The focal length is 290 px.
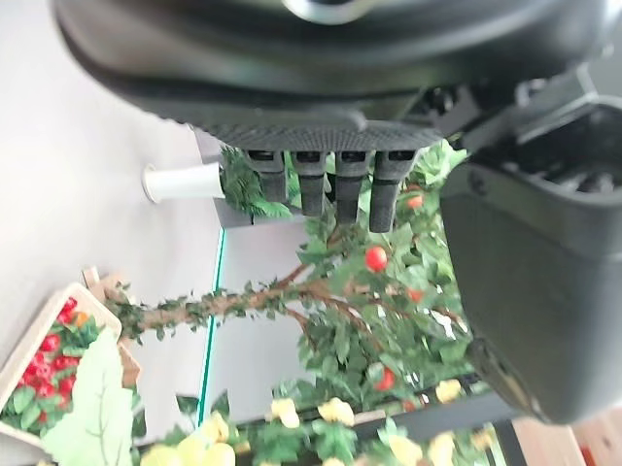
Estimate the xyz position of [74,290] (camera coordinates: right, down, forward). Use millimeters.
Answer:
(-875, 170, 1031)

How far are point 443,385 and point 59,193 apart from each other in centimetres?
134.4

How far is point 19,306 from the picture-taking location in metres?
0.856

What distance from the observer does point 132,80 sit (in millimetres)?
49

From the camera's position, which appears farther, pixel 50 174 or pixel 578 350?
pixel 50 174

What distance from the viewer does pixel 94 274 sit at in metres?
1.181

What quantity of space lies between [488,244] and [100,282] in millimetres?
1505

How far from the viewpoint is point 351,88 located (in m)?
0.049

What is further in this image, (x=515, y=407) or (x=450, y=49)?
(x=515, y=407)

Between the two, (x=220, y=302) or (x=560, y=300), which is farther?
(x=220, y=302)

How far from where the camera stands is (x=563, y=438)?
0.326 meters

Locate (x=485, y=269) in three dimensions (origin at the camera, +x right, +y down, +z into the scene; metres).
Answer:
(0.040, 0.007, 0.076)

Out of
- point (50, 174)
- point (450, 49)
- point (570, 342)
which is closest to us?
point (450, 49)

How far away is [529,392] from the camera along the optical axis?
82 mm

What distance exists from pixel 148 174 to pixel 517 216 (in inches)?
78.30

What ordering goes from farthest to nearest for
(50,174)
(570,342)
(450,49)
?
(50,174) → (570,342) → (450,49)

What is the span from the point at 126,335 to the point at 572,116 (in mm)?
1434

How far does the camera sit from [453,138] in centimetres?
6.2

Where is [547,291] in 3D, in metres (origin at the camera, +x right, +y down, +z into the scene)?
(0.047, 0.011, 0.063)

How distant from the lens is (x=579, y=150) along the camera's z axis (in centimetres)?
5.4

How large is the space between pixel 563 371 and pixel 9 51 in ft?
4.789

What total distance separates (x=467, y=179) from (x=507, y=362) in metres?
0.055

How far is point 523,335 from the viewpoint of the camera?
7.5cm
